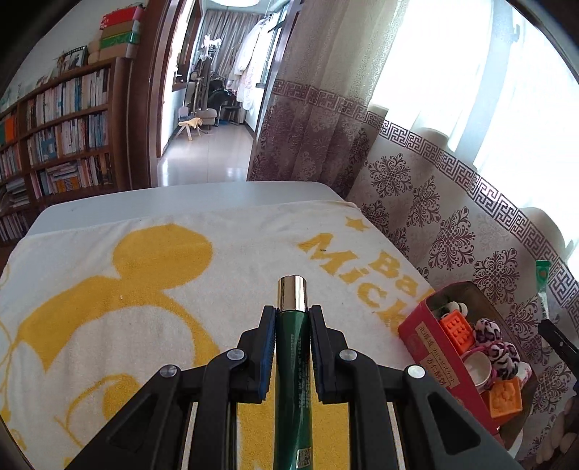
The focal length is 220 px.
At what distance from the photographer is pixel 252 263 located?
0.301 meters

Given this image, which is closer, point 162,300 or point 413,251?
point 162,300

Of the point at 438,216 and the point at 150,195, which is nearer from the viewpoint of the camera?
the point at 150,195

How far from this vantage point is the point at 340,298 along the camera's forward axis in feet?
0.940

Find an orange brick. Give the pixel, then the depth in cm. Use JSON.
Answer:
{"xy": [458, 325], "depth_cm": 21.4}

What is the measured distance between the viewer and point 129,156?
1021mm

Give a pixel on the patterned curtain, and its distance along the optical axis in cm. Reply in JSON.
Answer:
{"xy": [434, 224], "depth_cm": 43.8}

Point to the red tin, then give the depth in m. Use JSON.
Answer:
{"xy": [431, 347], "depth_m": 0.205}

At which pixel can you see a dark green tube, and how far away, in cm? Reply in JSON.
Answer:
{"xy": [291, 365], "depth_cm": 8.9}

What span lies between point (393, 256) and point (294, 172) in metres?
0.351

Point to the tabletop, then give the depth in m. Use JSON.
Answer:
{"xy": [181, 203], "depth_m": 0.384}

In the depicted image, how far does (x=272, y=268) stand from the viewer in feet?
0.989

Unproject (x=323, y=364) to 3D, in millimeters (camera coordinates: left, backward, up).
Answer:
(-11, -74, -40)

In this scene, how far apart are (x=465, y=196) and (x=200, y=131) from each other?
12.413ft

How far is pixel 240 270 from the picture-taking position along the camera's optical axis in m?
0.285

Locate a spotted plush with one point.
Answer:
(498,346)

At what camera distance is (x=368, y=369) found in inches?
2.66

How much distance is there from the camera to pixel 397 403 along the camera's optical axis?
0.197ft

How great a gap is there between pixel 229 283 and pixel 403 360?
236mm

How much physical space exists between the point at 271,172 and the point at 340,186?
0.727 ft

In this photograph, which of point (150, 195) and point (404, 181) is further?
point (404, 181)

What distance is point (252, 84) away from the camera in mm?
2226

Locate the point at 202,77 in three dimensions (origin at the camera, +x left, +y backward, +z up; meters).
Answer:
(1.433, -2.459, 2.808)
